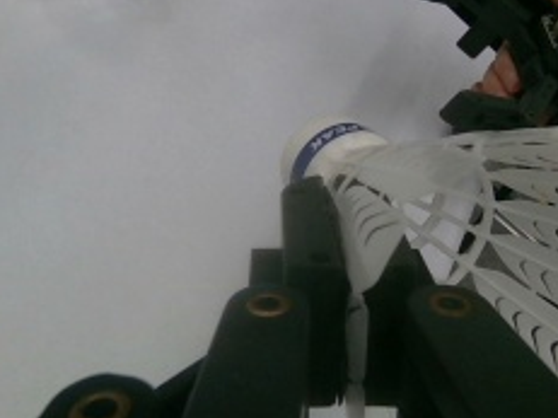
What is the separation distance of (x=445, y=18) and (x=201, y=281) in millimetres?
363

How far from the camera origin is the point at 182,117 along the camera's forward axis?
322mm

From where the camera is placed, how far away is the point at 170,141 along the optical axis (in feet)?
1.03

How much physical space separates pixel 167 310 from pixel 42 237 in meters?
0.07

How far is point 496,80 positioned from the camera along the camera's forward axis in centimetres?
34.6

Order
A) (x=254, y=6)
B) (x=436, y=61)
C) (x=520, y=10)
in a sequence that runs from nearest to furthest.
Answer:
(x=520, y=10) → (x=254, y=6) → (x=436, y=61)

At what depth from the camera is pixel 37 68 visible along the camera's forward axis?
0.29 meters

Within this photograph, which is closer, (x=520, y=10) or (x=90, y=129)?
(x=90, y=129)

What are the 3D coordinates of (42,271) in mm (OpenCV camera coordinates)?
(-115, 30, 255)

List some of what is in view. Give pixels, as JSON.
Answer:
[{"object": "shuttlecock", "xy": [491, 225]}]

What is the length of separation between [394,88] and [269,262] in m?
0.36

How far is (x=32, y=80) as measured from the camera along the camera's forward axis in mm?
286

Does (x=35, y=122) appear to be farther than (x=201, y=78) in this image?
No

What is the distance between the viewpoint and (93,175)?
0.930 ft

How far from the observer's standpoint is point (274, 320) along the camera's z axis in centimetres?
7.1

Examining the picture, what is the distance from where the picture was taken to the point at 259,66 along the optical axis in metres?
0.37

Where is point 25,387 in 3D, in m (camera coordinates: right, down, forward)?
(-0.113, 0.080, 0.236)

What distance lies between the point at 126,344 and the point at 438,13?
1.342 ft
